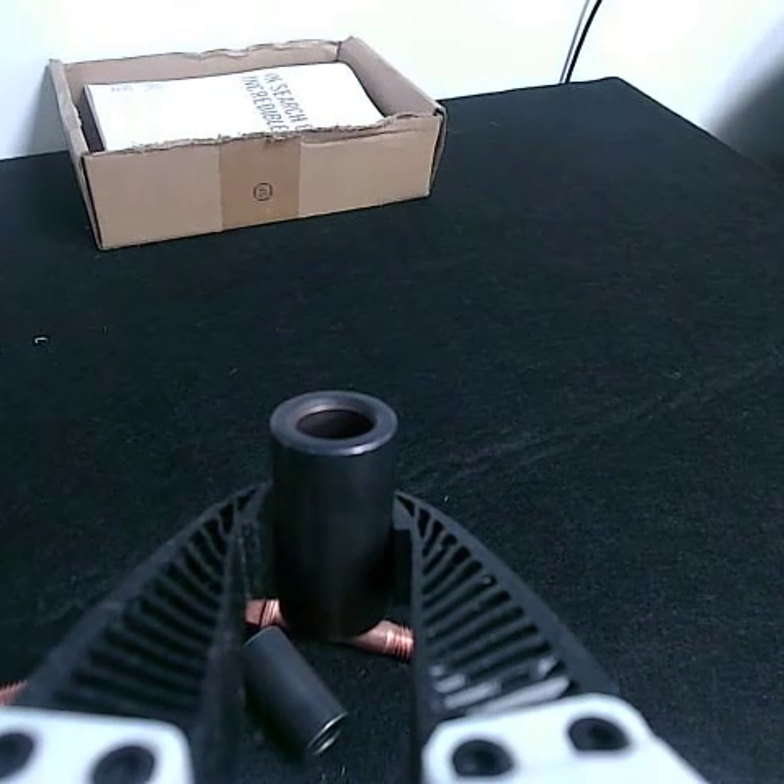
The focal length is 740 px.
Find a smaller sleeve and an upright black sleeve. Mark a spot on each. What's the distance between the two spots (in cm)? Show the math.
Smaller sleeve: pixel (294, 694), depth ≈ 21.3 cm
Upright black sleeve: pixel (334, 490), depth ≈ 11.1 cm
Offset across the image ≈ 7.4 cm
Depth offset = 21.3 - 11.1 = 10.2 cm
Total distance = √(offset across the image² + depth offset²) = √(7.4² + 10.2²) = 12.6 cm
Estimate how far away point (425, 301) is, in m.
0.357
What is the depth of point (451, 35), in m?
0.480
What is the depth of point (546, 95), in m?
0.526
